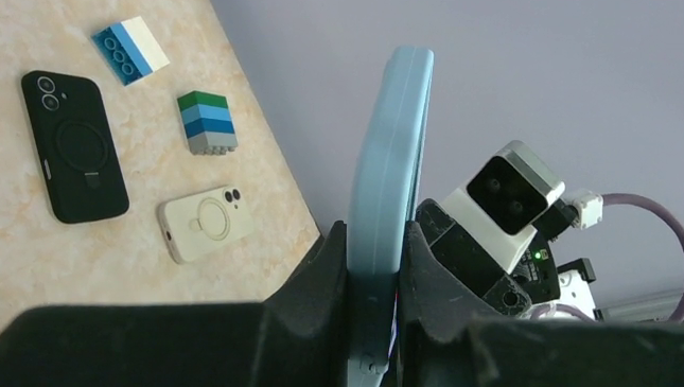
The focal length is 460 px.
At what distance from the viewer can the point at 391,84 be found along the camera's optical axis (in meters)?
0.114

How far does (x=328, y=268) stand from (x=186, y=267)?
50.0 centimetres

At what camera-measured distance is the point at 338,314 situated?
3.01 inches

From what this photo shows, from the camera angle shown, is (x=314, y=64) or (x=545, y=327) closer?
(x=545, y=327)

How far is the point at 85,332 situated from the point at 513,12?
772 mm

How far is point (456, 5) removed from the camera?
0.710m

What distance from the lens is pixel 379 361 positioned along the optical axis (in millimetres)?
113

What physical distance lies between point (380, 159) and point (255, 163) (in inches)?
26.22

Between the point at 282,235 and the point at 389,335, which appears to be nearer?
the point at 389,335

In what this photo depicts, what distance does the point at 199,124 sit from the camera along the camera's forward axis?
0.617 meters

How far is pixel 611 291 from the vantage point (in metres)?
0.811

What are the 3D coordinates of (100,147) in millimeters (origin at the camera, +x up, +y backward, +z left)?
(48, -489, 249)

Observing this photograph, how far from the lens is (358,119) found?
83.3 cm

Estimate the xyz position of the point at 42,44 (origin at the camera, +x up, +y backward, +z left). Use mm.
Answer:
(152, -477, 302)

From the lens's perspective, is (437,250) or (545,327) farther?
(437,250)

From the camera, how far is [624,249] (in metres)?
0.776

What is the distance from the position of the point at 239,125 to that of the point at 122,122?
0.222 meters

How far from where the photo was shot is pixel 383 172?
0.332ft

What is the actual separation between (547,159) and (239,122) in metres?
0.517

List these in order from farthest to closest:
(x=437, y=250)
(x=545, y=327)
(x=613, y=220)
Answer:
(x=613, y=220) → (x=437, y=250) → (x=545, y=327)

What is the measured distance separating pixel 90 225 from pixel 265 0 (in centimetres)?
51.1

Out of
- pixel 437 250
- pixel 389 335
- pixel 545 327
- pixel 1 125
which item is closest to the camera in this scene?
pixel 545 327

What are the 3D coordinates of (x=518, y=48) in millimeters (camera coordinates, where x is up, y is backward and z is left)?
(233, -705, -283)
